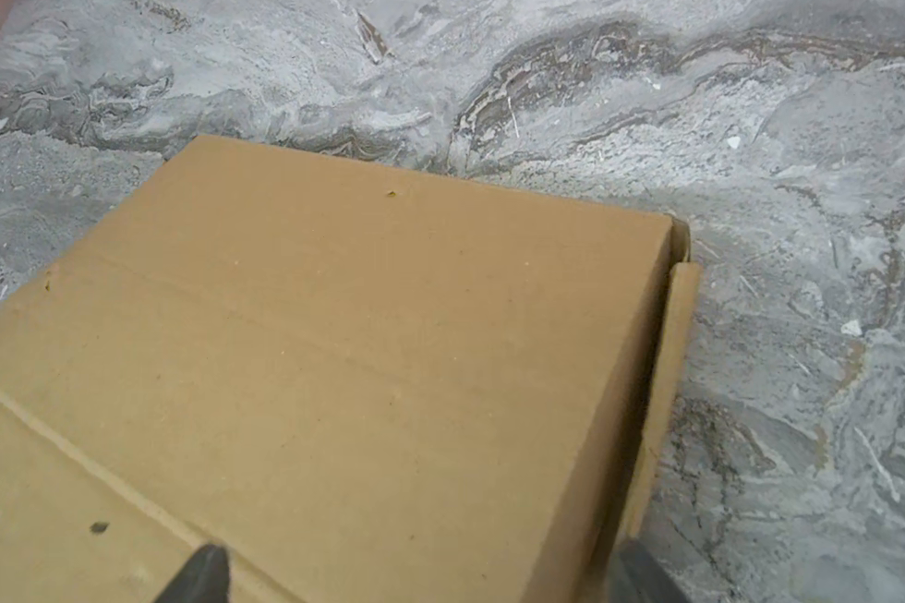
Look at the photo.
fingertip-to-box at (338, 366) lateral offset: 0.024 m to the left
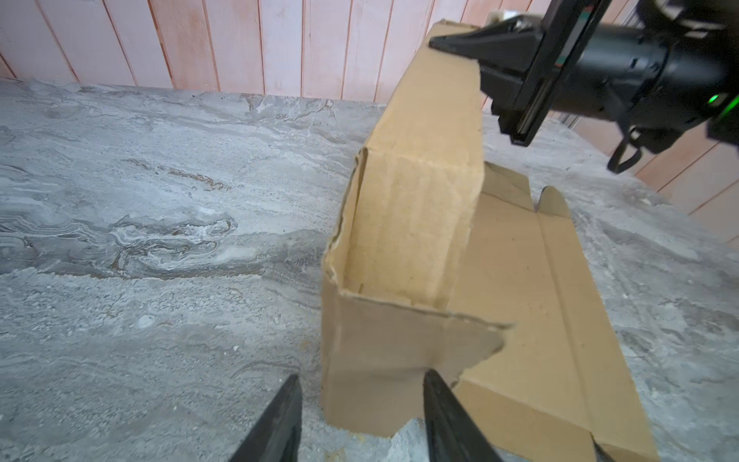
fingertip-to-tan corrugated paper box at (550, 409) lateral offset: 0.149 m to the right
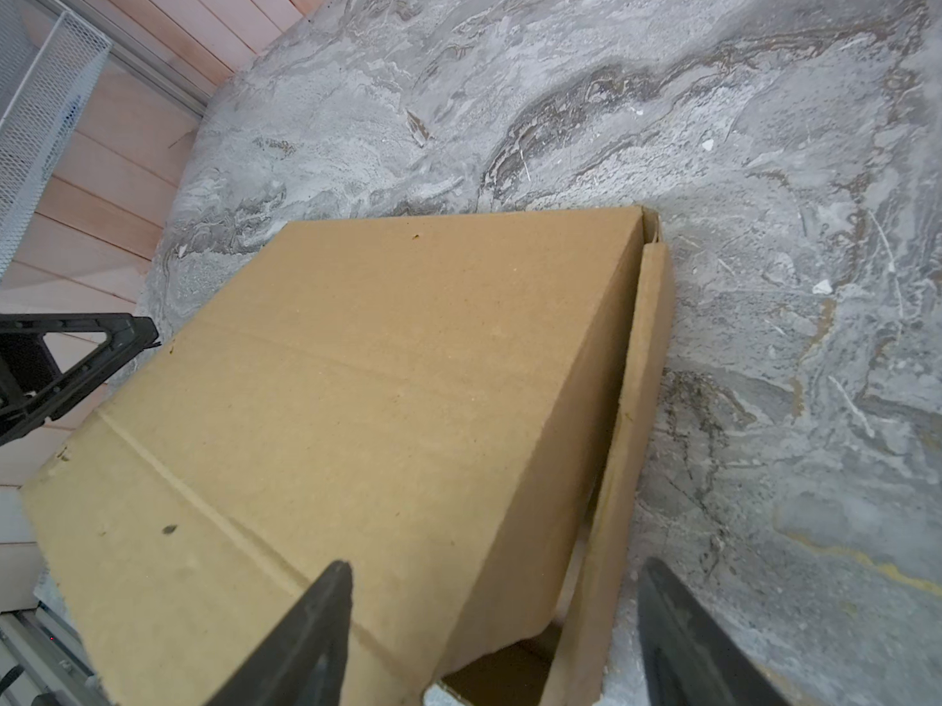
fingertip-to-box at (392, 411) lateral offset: 0.034 m to the left
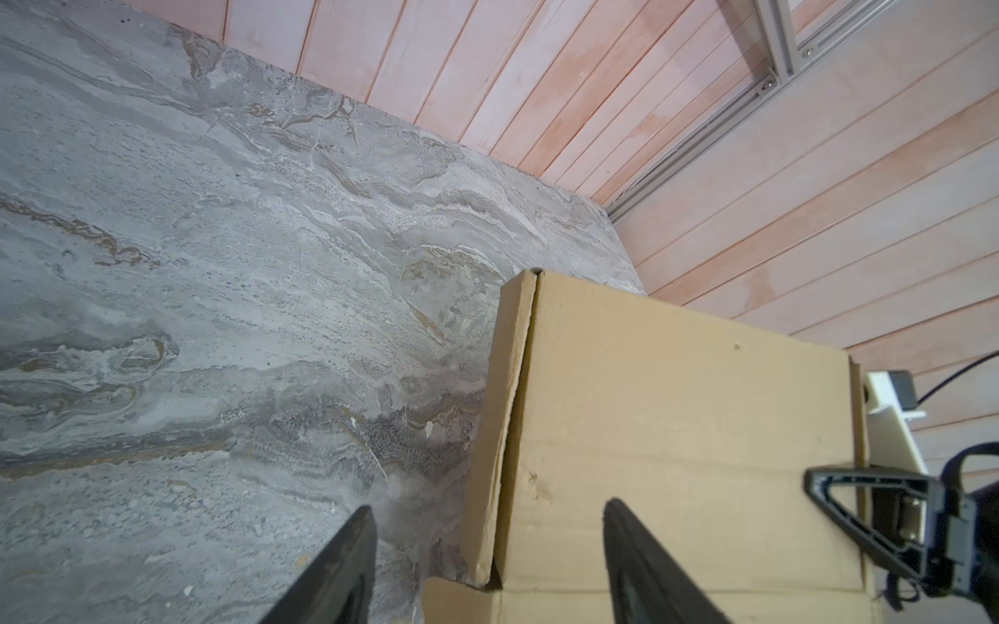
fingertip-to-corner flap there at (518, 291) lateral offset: 0.020 m to the right
